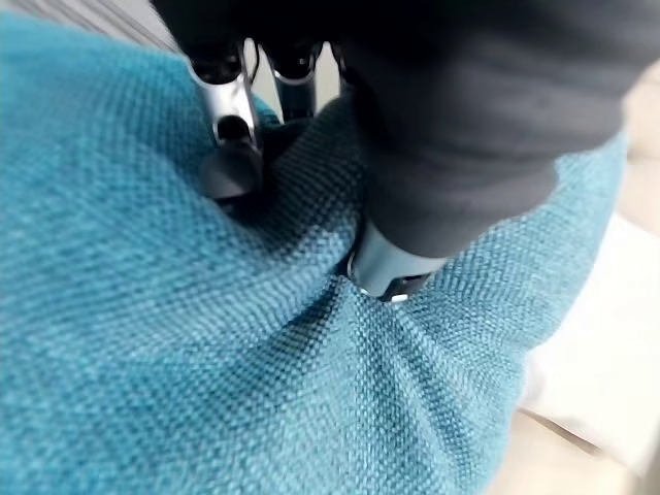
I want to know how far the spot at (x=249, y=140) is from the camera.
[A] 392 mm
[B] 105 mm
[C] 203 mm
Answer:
[B]
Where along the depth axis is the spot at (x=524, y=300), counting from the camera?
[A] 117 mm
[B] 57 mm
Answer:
[A]
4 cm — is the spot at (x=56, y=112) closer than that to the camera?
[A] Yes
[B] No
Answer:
[B]
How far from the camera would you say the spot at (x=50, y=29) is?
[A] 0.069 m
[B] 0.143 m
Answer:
[B]
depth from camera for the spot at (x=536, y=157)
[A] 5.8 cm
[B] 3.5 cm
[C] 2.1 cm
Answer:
[A]
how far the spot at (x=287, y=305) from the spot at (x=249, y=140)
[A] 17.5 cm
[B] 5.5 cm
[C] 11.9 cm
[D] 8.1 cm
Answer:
[B]
